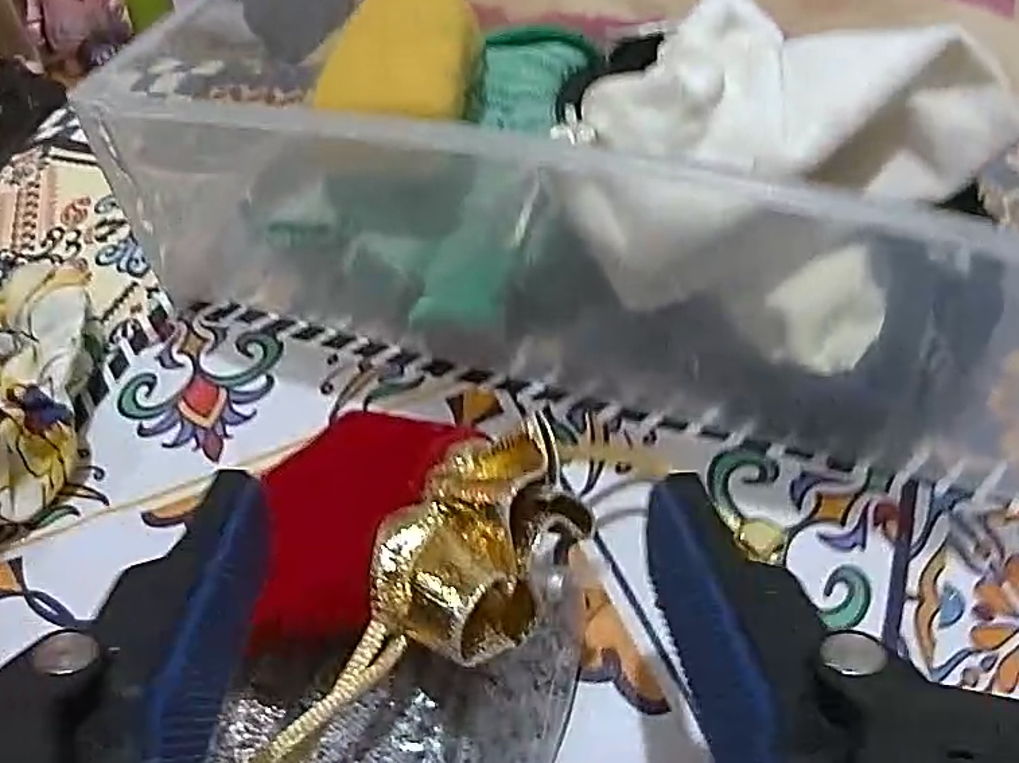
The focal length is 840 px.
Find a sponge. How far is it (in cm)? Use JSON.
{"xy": [404, 51], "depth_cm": 20.3}
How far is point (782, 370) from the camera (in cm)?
15.7
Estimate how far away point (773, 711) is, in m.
0.068
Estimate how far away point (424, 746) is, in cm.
11.9
